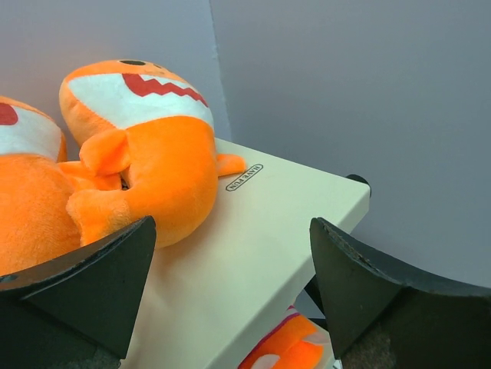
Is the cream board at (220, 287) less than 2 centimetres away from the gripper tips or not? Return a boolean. False
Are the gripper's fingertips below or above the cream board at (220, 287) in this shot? Above
